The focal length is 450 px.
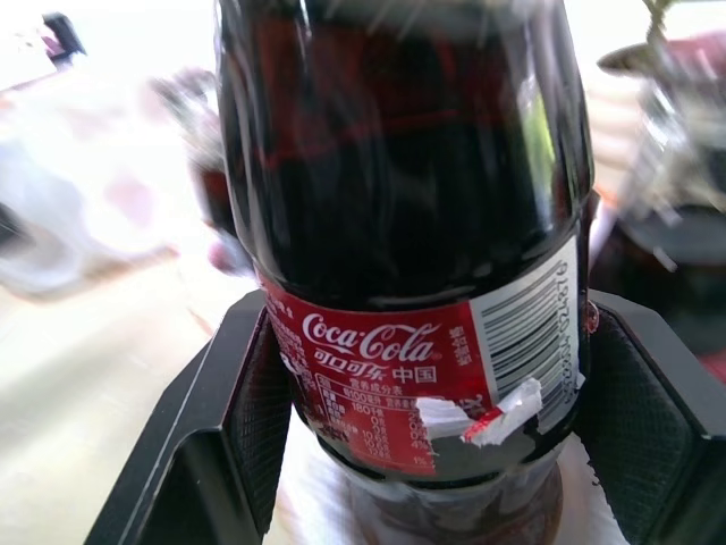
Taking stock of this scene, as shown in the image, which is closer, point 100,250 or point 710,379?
point 710,379

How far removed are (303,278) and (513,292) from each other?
0.085ft

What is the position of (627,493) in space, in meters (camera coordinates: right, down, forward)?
(0.040, 0.033, 0.066)

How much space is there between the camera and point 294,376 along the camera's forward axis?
0.223 feet

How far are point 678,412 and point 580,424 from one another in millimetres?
22

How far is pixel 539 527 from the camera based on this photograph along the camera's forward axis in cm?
8.6

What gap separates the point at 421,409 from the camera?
5.9cm

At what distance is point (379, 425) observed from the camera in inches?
2.44

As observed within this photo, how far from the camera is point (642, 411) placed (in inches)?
2.48

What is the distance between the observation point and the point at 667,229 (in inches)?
4.56

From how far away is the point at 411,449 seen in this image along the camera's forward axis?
6.2cm

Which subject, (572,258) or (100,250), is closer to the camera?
(572,258)

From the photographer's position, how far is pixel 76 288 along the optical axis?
1.389 ft

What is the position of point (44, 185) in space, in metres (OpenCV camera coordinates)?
(-0.271, -0.076, 0.381)

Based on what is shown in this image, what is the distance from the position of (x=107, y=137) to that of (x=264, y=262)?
39.4 centimetres

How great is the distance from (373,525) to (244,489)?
43 millimetres

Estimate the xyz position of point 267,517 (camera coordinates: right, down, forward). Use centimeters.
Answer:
(-1.4, 3.8, 6.9)

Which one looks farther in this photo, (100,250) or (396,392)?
(100,250)

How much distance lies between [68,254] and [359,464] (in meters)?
0.443

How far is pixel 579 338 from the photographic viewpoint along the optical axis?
6.5 cm

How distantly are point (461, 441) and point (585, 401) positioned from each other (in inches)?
1.16
